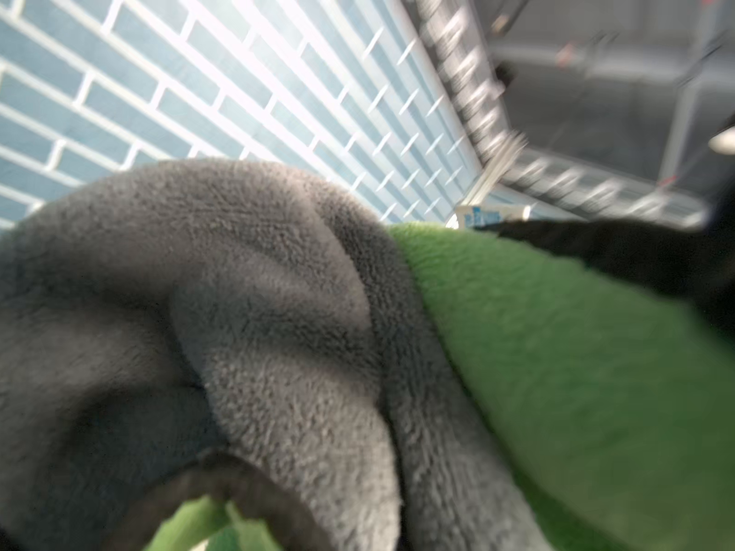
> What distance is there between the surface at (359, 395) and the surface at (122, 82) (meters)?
0.441m
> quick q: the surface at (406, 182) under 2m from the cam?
yes
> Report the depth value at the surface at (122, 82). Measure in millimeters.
330mm
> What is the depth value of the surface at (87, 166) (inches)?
13.6in
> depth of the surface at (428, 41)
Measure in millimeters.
585mm
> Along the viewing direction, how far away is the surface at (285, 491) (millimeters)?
56mm
